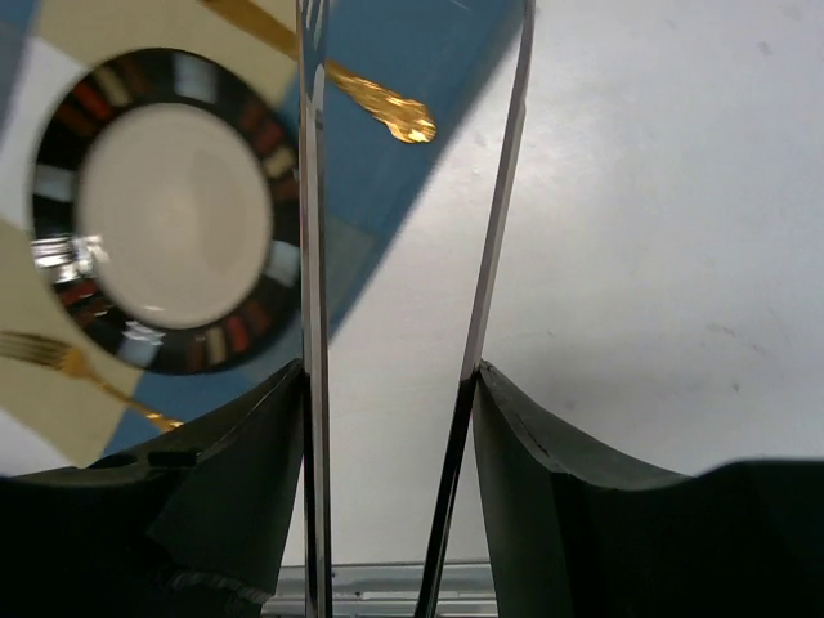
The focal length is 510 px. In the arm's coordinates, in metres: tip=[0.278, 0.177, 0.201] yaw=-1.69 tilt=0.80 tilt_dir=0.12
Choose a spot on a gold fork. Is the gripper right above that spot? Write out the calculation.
Gold fork: pixel (32, 348)
Going straight down, the gripper lands at: (472, 308)
Error right in the image ≈ -0.364 m
Error up in the image ≈ -0.043 m
Image right, in the arm's axes = (cos(yaw), sin(yaw)) = (cos(-1.69), sin(-1.69)) = (-0.119, -0.993)
Image up, in the arm's axes = (-sin(yaw), cos(yaw)) = (0.993, -0.119)
Move = error right * image right + error up * image up = -0.364 * (-0.119, -0.993) + (-0.043) * (0.993, -0.119) = (0.001, 0.367) m
New position = tip + move = (0.278, 0.177) + (0.001, 0.367) = (0.279, 0.544) m
Length of the move = sqrt(0.001^2 + 0.367^2) = 0.367 m
Lined up (within 0.02 m)? 0.367 >= 0.02, so no
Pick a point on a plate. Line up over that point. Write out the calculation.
Plate: pixel (164, 177)
Going straight down, the gripper lands at: (472, 308)
Error right in the image ≈ -0.220 m
Error up in the image ≈ 0.090 m
Image right, in the arm's axes = (cos(yaw), sin(yaw)) = (cos(-1.69), sin(-1.69)) = (-0.119, -0.993)
Image up, in the arm's axes = (-sin(yaw), cos(yaw)) = (0.993, -0.119)
Move = error right * image right + error up * image up = -0.220 * (-0.119, -0.993) + 0.090 * (0.993, -0.119) = (0.116, 0.208) m
New position = tip + move = (0.278, 0.177) + (0.116, 0.208) = (0.394, 0.385) m
Length of the move = sqrt(0.116^2 + 0.208^2) = 0.238 m
Lined up before moving (within 0.02 m)? 0.238 >= 0.02, so no
